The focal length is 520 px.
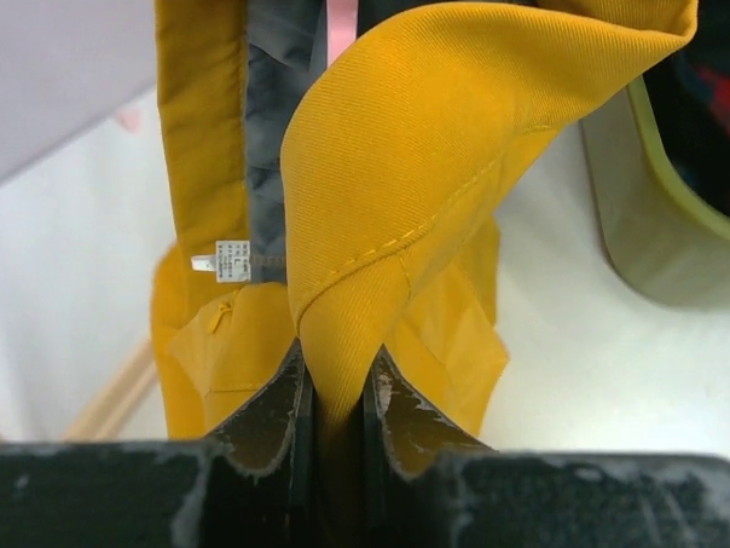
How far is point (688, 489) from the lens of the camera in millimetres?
33

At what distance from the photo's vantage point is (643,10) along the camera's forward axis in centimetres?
12.1

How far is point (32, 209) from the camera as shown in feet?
1.756

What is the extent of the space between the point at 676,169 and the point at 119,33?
49.6 centimetres

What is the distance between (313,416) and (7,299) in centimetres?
54.3

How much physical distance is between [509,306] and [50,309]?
1.404 ft

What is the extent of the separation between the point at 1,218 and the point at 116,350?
0.215 m

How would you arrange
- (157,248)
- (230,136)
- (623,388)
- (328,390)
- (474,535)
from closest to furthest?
1. (474,535)
2. (328,390)
3. (230,136)
4. (623,388)
5. (157,248)

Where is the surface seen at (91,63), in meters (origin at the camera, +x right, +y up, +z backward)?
(-0.274, 0.210, -0.510)

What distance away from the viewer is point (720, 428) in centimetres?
38.4

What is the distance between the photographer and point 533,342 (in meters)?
0.421

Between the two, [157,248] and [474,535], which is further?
[157,248]

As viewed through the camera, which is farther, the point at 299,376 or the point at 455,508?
the point at 299,376

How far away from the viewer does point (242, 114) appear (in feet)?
0.672

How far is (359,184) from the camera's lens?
10.3 cm

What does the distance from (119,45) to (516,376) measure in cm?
48.8

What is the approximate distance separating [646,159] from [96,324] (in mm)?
463

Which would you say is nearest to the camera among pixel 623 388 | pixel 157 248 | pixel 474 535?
pixel 474 535

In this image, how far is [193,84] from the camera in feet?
0.654

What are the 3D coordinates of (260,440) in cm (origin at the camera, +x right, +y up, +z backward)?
(-1.5, -2.4, -7.4)

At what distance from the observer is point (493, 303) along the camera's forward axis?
17.00 inches

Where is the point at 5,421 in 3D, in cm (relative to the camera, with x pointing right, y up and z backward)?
(-32.9, -13.5, -46.2)

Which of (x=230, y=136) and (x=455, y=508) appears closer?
(x=455, y=508)
